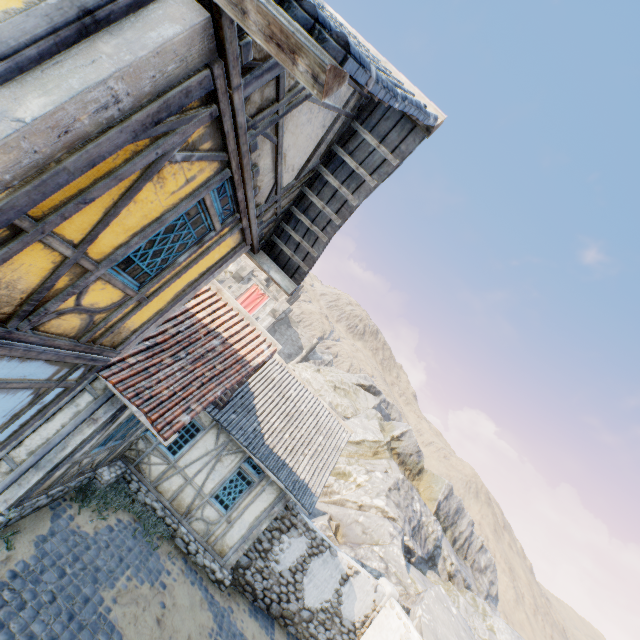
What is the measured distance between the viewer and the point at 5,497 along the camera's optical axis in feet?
19.6

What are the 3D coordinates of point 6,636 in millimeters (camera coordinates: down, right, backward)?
(4876, -4830, -4930)

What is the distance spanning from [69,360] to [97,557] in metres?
6.21

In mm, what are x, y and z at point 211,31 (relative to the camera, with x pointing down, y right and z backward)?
(-2157, -811, -2393)

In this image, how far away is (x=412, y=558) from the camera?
2195cm

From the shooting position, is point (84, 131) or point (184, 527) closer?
point (84, 131)

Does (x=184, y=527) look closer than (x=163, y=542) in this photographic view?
No

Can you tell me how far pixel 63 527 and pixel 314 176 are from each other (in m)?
9.35

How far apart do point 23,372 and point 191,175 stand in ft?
9.59

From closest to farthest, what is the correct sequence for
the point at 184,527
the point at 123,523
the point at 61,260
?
the point at 61,260, the point at 123,523, the point at 184,527

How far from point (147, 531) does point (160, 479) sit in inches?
59.8

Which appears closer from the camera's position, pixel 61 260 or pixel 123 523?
pixel 61 260

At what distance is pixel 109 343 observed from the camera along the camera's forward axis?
481cm

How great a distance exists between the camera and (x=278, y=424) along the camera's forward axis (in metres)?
11.8

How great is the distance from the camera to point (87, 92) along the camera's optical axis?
2074 mm

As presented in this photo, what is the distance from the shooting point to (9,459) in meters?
6.04

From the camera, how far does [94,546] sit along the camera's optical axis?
750cm

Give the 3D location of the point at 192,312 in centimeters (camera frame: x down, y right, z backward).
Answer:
(-19, -331, -830)

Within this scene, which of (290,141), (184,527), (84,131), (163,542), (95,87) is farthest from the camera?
(184,527)

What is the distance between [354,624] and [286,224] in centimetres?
1448

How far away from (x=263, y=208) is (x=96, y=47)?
3046mm

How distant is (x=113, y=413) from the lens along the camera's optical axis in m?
6.55

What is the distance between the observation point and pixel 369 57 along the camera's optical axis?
3.55m
